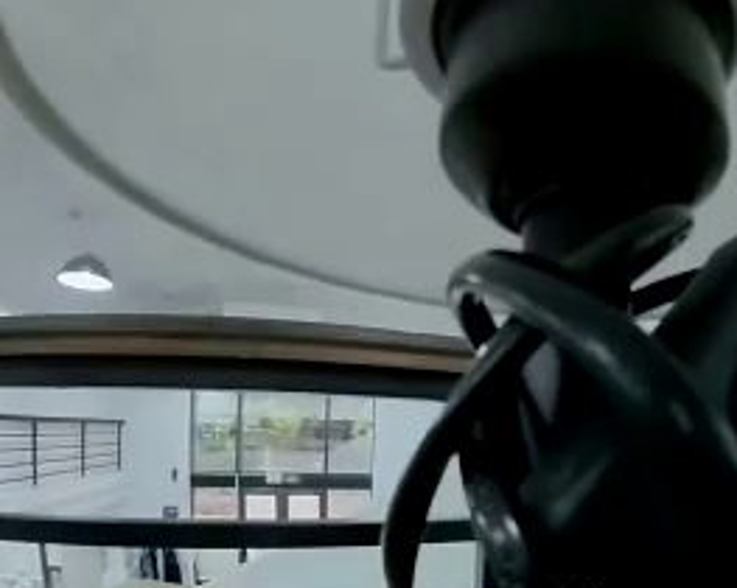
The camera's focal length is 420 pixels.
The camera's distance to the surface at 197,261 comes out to 5250 millimeters.
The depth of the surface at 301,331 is 505 millimeters.
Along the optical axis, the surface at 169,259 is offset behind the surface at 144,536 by 4731 millimeters.
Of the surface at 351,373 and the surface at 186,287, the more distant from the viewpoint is the surface at 186,287.
